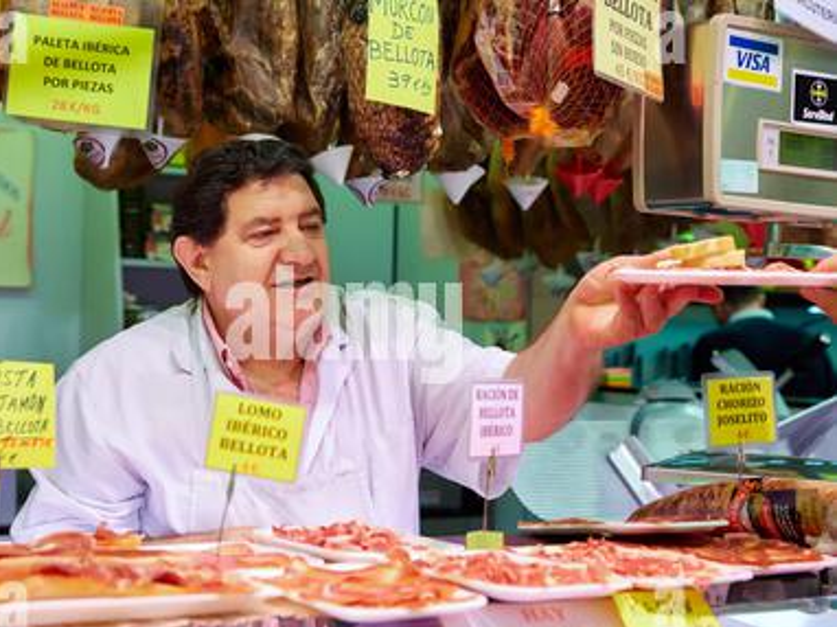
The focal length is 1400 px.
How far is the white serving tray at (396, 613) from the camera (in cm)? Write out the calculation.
Edge pixels: (290, 602), (485, 596)
Actual size ~ 21.4 cm
Size in pixels = sqrt((485 - 290)**2 + (602 - 596)**2) = 195 px
Depth = focal length * actual size / size in pixels = 1400 * 21.4 / 195 = 153.6 cm
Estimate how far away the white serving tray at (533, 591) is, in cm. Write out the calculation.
Edge pixels: (435, 576), (625, 582)
Actual size ~ 22.6 cm
Size in pixels = sqrt((625 - 435)**2 + (582 - 576)**2) = 190 px
Depth = focal length * actual size / size in pixels = 1400 * 22.6 / 190 = 166.5 cm
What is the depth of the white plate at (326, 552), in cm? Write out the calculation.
Edge pixels: (251, 535), (380, 561)
Actual size ~ 17.8 cm
Size in pixels = sqrt((380 - 251)**2 + (561 - 535)**2) = 132 px
Depth = focal length * actual size / size in pixels = 1400 * 17.8 / 132 = 188.8 cm
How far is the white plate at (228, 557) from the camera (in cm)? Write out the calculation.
Edge pixels: (149, 546), (323, 563)
Actual size ~ 24.0 cm
Size in pixels = sqrt((323 - 149)**2 + (563 - 546)**2) = 175 px
Depth = focal length * actual size / size in pixels = 1400 * 24.0 / 175 = 192.0 cm
